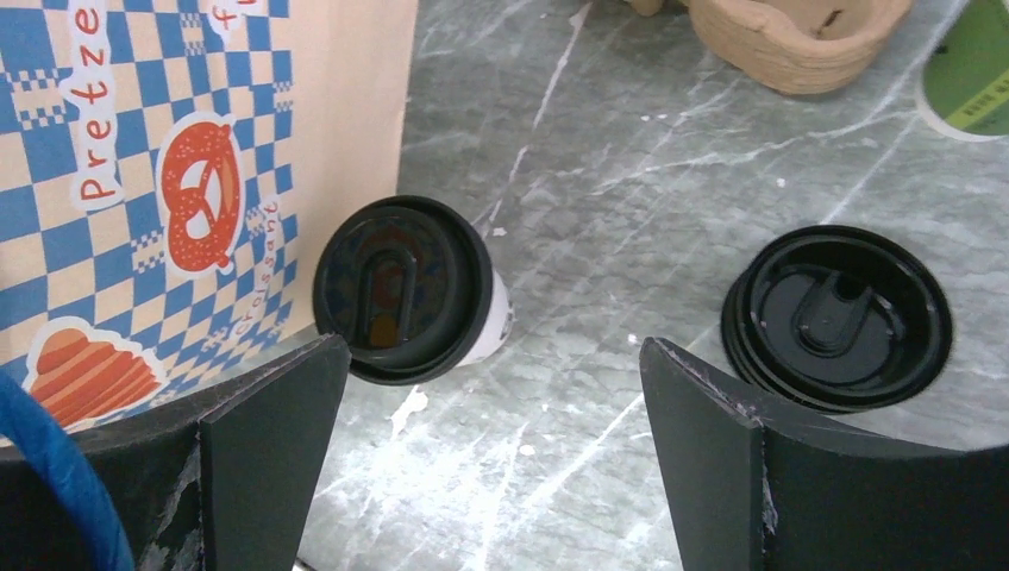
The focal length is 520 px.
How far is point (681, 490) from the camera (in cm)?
11.5
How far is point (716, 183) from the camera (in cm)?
32.2
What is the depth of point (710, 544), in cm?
9.8
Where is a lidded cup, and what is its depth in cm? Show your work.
Position in the image: (406, 289)
Edge pixels: (318, 329), (488, 253)
Size in pixels = √((488 - 318)² + (329 - 253)²) = 186 px
Real size ≈ 8.5 cm
Distance from the camera = focal length · real size / size in pixels = 520 · 8.5 / 186 = 23.8 cm
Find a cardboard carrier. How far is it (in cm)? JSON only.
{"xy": [796, 41], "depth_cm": 25.2}
